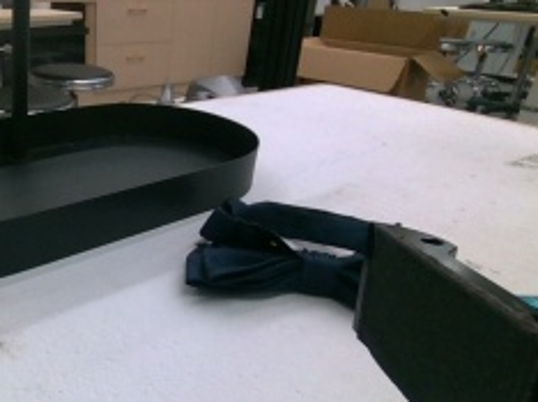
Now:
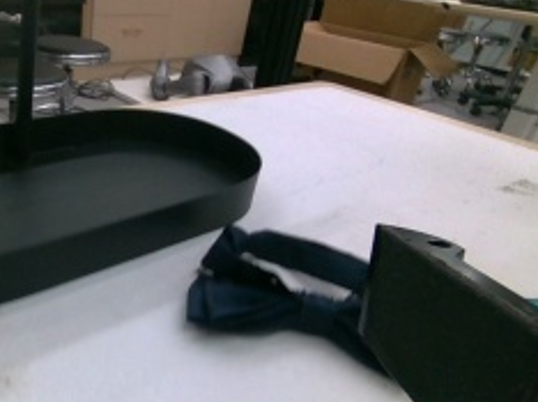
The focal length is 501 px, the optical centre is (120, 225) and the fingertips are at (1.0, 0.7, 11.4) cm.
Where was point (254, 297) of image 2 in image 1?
[253, 257]
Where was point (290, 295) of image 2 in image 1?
[291, 253]
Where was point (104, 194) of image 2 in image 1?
[102, 181]
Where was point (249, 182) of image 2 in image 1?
[246, 160]
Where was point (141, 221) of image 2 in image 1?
[136, 195]
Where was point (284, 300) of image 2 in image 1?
[285, 258]
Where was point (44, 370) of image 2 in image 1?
[39, 335]
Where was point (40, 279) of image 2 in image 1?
[36, 252]
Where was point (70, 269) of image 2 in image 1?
[67, 246]
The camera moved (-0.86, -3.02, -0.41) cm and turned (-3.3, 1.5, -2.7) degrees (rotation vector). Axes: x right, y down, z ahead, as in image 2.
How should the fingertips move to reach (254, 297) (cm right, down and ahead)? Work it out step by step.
Match in image 1: (253, 257)
Lens distortion: small
With the camera's turn undone = (253, 257) rotated by (3.3, -1.5, 2.7) degrees = (238, 234)
Parallax in y = 234 − 297 = -63 px
Pixels from centre = 234 − 225 = 9 px
Depth = (focal length × move down − pixels from centre × move ahead) ÷ parallax = (501 × (-3.02) − 9 × (-0.41)) ÷ (-63) = (-1513.02 − (-3.69)) ÷ (-63) = -1509.33 ÷ (-63) = 24.0 cm
Right of the camera = (x − centre x) × depth ÷ focal length = (254 − 120) × 24.0 ÷ 501 = 6.4 cm
Down from the camera = (y − centre y) × depth ÷ focal length = (297 − 225) × 24.0 ÷ 501 = 3.4 cm
From the fingertips = (right, down, depth) − fingertips = (6.4, 3.4, 24.0) − (1.0, 0.7, 11.4) = (5.4, 2.7, 12.6) cm
Would closing now pinch that exact spot? no
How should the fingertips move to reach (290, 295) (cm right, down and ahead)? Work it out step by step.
Match in image 1: (291, 253)
Lens distortion: small
With the camera's turn undone = (291, 253) rotated by (3.3, -1.5, 2.7) degrees = (275, 232)
Parallax in y = 232 − 295 = -63 px
Pixels from centre = 232 − 225 = 7 px
Depth = (focal length × move down − pixels from centre × move ahead) ÷ parallax = (501 × (-3.02) − 7 × (-0.41)) ÷ (-63) = (-1513.02 − (-2.87)) ÷ (-63) = -1510.15 ÷ (-63) = 24.0 cm
Right of the camera = (x − centre x) × depth ÷ focal length = (290 − 120) × 24.0 ÷ 501 = 8.1 cm
Down from the camera = (y − centre y) × depth ÷ focal length = (295 − 225) × 24.0 ÷ 501 = 3.4 cm
From the fingertips = (right, down, depth) − fingertips = (8.1, 3.4, 24.0) − (1.0, 0.7, 11.4) = (7.1, 2.7, 12.6) cm
Would closing now pinch that exact spot? no
